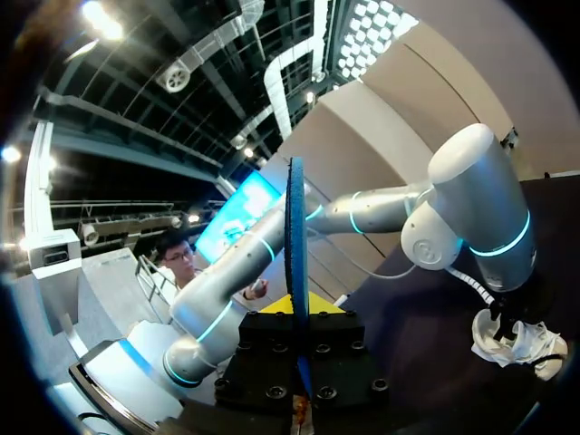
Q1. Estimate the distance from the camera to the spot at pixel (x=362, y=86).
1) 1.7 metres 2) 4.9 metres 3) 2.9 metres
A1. 1

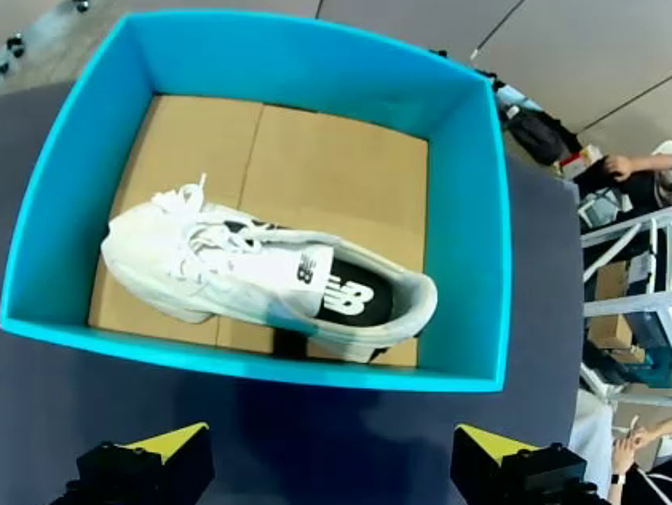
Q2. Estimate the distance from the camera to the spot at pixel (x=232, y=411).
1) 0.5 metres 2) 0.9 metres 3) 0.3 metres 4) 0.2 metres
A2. 3

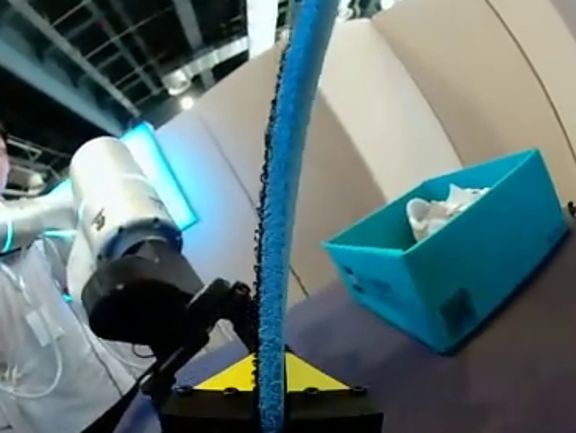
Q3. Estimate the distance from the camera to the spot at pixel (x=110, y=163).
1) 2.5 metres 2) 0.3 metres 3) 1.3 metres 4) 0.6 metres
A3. 2

